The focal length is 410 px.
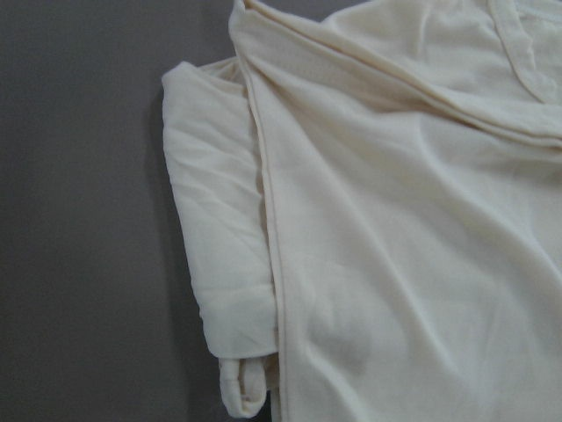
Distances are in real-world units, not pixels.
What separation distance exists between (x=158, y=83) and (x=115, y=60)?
2.3cm

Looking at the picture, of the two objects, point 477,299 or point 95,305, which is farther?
point 477,299

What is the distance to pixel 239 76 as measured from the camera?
0.205m

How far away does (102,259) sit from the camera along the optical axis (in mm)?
184

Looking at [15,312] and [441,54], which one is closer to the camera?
[15,312]

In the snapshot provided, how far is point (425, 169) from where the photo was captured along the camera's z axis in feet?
0.697

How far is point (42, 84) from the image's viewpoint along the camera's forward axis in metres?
0.192

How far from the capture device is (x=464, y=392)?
201 millimetres

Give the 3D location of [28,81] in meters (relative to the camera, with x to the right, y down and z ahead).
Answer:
(-0.119, -0.062, 0.191)

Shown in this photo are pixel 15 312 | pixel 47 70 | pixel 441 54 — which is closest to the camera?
pixel 15 312

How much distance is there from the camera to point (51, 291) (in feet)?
0.582

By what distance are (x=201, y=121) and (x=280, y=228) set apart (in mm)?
60

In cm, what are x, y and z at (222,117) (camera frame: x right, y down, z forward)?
(-2.7, -4.5, 18.9)

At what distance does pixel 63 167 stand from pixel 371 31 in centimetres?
17.3

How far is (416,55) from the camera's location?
228 mm

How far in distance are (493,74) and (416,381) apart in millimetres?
177

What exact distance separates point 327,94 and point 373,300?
0.351 feet

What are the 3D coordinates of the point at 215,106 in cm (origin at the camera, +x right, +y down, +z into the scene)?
(-3.0, -4.9, 18.8)

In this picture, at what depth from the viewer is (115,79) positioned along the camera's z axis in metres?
0.199

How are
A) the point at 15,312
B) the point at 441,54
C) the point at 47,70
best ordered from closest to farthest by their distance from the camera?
the point at 15,312
the point at 47,70
the point at 441,54

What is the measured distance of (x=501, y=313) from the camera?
0.683 ft

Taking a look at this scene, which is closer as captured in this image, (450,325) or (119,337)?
(119,337)

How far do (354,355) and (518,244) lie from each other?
10.6cm
